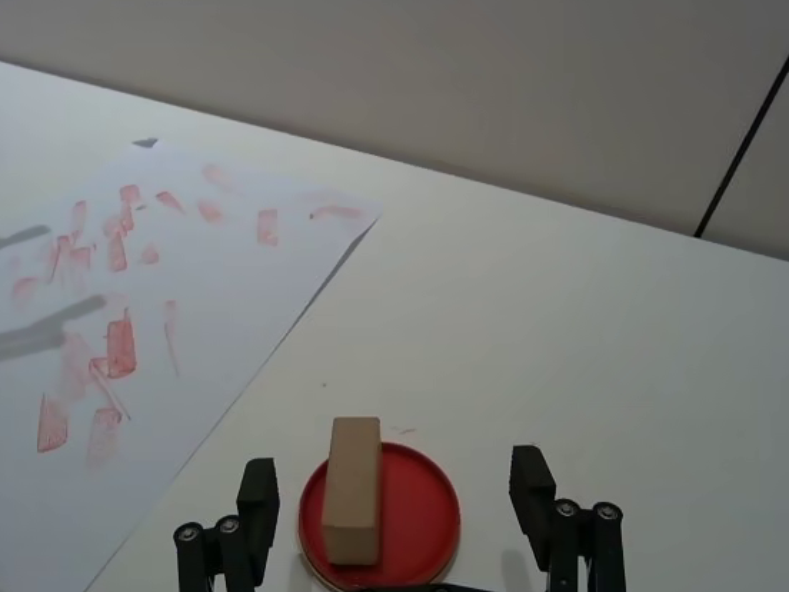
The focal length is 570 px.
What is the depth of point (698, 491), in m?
0.259
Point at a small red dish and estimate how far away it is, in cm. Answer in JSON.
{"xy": [415, 506], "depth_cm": 24.0}
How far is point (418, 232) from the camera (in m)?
0.380
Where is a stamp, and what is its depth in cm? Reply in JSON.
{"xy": [353, 486], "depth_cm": 21.0}
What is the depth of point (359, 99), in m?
0.425
